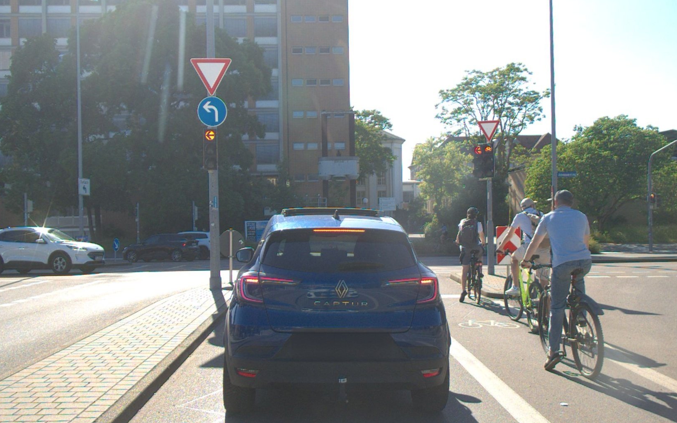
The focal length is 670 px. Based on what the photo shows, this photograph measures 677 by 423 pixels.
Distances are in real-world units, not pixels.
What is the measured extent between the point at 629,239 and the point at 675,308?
1417 inches

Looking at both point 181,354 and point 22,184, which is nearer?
point 181,354

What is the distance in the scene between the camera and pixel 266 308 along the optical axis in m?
4.86

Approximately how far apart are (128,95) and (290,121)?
32073mm

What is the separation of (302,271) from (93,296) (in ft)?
34.9

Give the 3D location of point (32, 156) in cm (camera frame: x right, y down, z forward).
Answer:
(-2352, -400, 5125)

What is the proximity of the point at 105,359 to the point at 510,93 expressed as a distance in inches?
2648

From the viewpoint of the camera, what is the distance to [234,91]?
53.7 meters

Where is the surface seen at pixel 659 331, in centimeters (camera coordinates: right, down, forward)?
(443, 158, 927)

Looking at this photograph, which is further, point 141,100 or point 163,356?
point 141,100

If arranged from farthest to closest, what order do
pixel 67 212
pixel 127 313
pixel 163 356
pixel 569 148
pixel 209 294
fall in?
pixel 67 212
pixel 569 148
pixel 209 294
pixel 127 313
pixel 163 356

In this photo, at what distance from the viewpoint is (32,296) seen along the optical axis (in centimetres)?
1512

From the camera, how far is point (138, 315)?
9.91m

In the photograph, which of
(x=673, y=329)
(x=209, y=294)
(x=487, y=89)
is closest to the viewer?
(x=673, y=329)

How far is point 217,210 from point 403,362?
48.9 meters

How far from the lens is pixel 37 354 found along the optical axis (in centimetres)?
771

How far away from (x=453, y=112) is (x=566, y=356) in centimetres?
6482

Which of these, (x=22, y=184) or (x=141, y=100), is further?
(x=141, y=100)

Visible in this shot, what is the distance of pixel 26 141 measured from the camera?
165ft

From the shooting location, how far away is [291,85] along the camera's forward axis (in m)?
79.6

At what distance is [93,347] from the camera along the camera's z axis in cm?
738

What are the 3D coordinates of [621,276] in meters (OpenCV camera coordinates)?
(7.00, 1.55, 16.59)

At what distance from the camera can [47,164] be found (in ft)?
169
